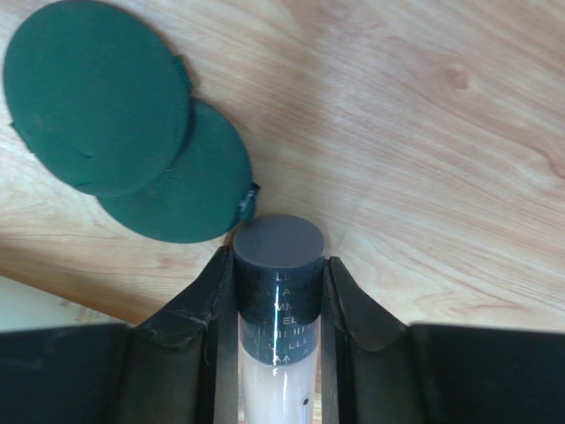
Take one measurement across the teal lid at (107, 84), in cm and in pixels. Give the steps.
Real span ≈ 5.0 cm
Opposite edges: (32, 152), (159, 38)
Span in the image = sqrt((159 - 32)^2 + (152 - 38)^2) = 171 px
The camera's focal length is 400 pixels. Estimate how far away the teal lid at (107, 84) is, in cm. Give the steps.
Distance from the camera = focal length * real span / span in the image = 400 * 5.0 / 171 = 11.7 cm
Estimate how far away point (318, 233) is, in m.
0.134
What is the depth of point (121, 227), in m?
0.142
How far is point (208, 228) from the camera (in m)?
0.134
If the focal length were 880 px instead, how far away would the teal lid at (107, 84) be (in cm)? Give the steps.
Distance from the camera = focal length * real span / span in the image = 880 * 5.0 / 171 = 25.7 cm
